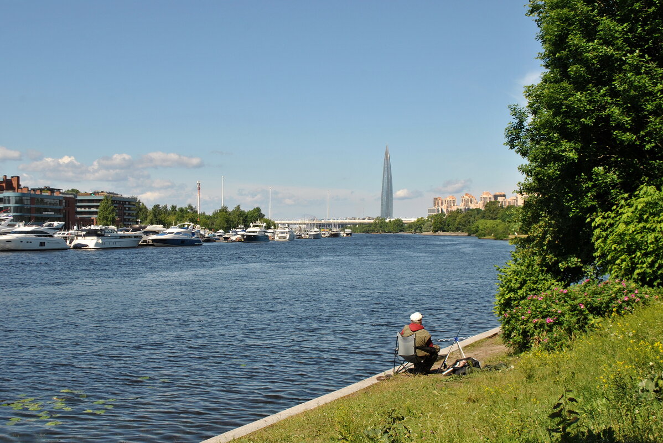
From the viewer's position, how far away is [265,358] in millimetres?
19156

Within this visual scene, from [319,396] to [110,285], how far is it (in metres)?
35.9

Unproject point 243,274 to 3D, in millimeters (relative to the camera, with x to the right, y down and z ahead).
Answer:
(-9387, 5626, 58156)

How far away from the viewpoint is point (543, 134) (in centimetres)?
1709

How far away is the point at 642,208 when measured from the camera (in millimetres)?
13562

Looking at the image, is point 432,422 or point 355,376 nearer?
point 432,422

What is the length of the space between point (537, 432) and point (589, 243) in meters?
11.5

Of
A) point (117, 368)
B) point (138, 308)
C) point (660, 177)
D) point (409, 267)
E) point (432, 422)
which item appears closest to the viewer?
point (432, 422)

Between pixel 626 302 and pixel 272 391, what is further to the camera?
pixel 272 391

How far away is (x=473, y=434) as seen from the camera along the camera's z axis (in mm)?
7594

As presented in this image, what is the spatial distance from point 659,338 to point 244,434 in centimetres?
790

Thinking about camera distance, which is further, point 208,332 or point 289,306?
point 289,306

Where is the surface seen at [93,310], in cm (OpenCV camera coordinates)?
(-1358, 508, 3097)

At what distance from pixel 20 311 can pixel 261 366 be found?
1950 cm

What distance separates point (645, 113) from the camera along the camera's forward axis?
14.5 metres

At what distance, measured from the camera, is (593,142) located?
1622 centimetres

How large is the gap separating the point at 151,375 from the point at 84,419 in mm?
3829

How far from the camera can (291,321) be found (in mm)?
27078

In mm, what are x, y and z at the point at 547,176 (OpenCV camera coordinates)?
(6331, -1333, 15961)

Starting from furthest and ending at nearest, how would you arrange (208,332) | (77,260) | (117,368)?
(77,260) → (208,332) → (117,368)

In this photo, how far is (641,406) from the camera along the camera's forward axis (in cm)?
738

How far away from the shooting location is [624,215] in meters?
13.8

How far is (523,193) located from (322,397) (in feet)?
34.9
